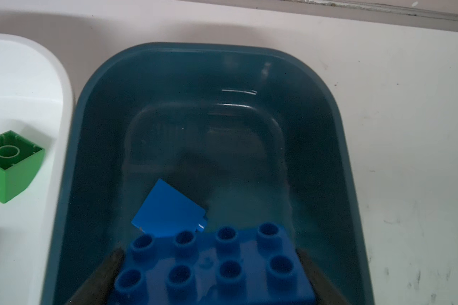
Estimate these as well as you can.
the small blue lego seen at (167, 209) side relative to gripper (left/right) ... left
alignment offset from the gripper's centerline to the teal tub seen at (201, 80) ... 0.00 meters to the left and 0.03 meters up
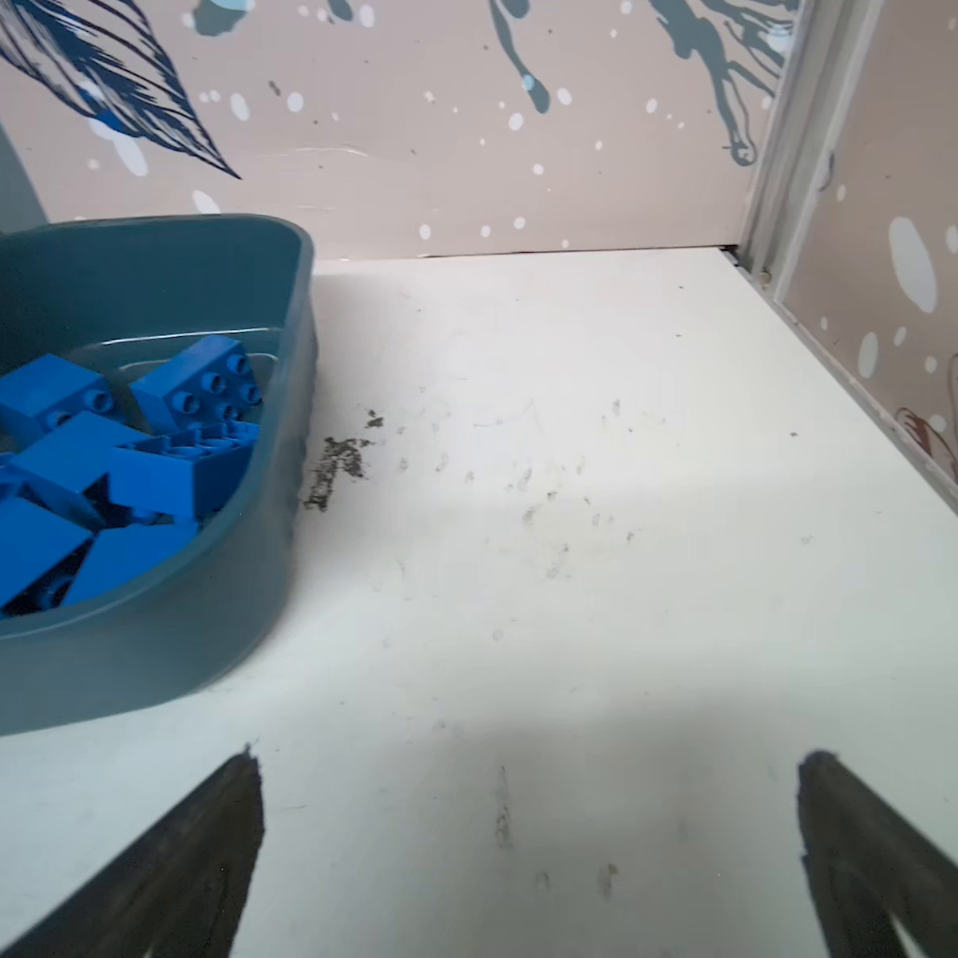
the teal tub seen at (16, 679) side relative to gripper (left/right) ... left
